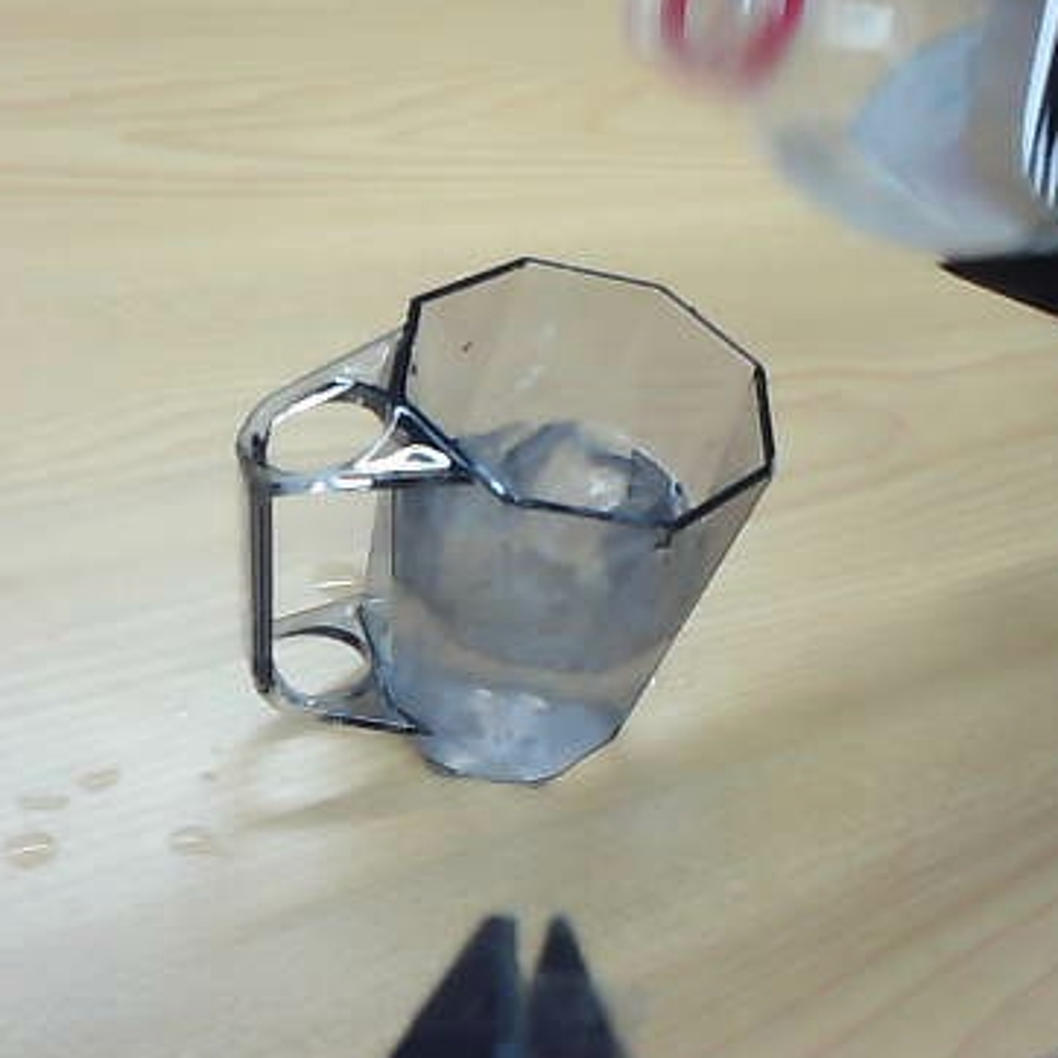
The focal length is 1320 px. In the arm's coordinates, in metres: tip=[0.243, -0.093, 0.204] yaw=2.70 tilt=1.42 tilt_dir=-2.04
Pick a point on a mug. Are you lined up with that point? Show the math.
Mug: pixel (568, 463)
Going straight down, the gripper lands: below the picture
Error right in the picture ≈ 0.009 m
Error up in the picture ≈ 0.202 m
Picture right, in the arm's axes = (cos(yaw), sin(yaw)) = (cos(2.70), sin(2.70)) = (-0.904, 0.427)
Picture up, in the arm's axes = (-sin(yaw), cos(yaw)) = (-0.427, -0.904)
Move = error right * picture right + error up * picture up = 0.009 * (-0.904, 0.427) + 0.202 * (-0.427, -0.904) = (-0.094, -0.179) m
Goal = tip + move = (0.243, -0.093) + (-0.094, -0.179) = (0.149, -0.272) m
Distance to move = sqrt((-0.094)^2 + (-0.179)^2) = 0.202 m
Lined up (within 0.02 m)? 0.202 >= 0.02, so no
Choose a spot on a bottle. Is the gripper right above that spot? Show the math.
Bottle: pixel (843, 33)
Going straight down, the gripper lands: below the picture
Error right in the picture ≈ 0.044 m
Error up in the picture ≈ 0.206 m
Picture right, in the arm's axes = (cos(yaw), sin(yaw)) = (cos(2.70), sin(2.70)) = (-0.904, 0.427)
Picture up, in the arm's axes = (-sin(yaw), cos(yaw)) = (-0.427, -0.904)
Move = error right * picture right + error up * picture up = 0.044 * (-0.904, 0.427) + 0.206 * (-0.427, -0.904) = (-0.128, -0.167) m
Goal = tip + move = (0.243, -0.093) + (-0.128, -0.167) = (0.115, -0.260) m
Distance to move = sqrt((-0.128)^2 + (-0.167)^2) = 0.210 m
Lined up (within 0.02 m)? 0.210 >= 0.02, so no
